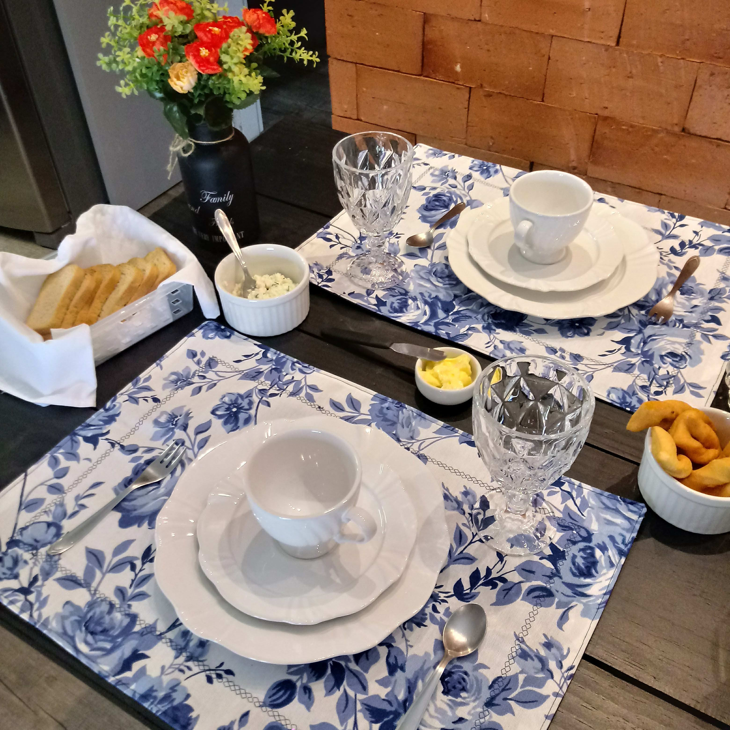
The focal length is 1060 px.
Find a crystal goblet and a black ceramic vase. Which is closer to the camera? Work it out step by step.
Crystal goblet: pixel (528, 442), depth ≈ 78.4 cm
Black ceramic vase: pixel (220, 184), depth ≈ 107.7 cm
Comparison: 78.4 < 107.7
Closer: crystal goblet
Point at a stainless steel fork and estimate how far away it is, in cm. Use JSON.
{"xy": [139, 482], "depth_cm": 87.1}
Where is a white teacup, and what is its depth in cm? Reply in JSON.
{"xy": [306, 491], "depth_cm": 81.3}
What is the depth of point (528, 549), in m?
0.830
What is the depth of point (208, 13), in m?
1.022
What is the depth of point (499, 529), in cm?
84.5
